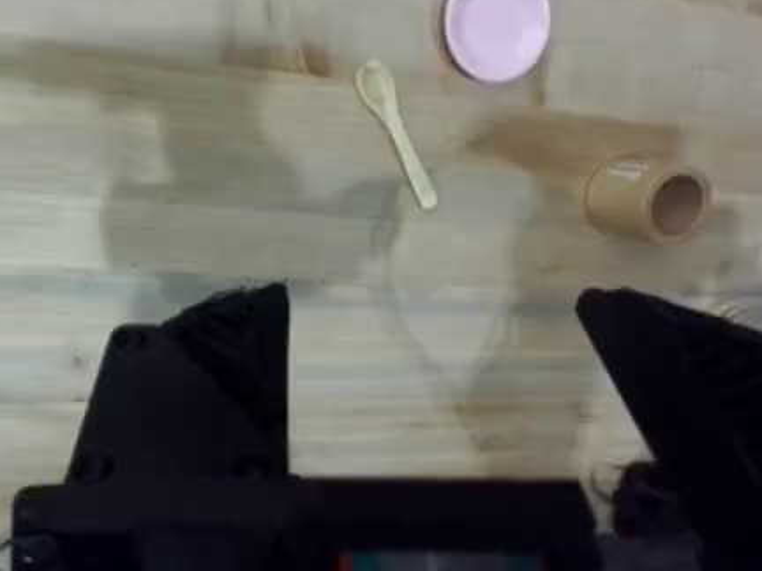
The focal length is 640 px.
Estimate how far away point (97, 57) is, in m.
0.383
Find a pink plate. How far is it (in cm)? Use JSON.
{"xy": [498, 7], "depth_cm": 43.6}
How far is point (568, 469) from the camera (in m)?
0.550
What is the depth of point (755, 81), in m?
0.510
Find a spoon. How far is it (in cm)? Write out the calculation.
Location: (373, 76)
Edge pixels: (364, 63), (435, 205)
Size in pixels = √((435 − 364)² + (205 − 63)²) = 159 px
Real size ≈ 11.1 cm
Depth = focal length × real size ÷ size in pixels = 640 × 11.1 ÷ 159 = 44.7 cm
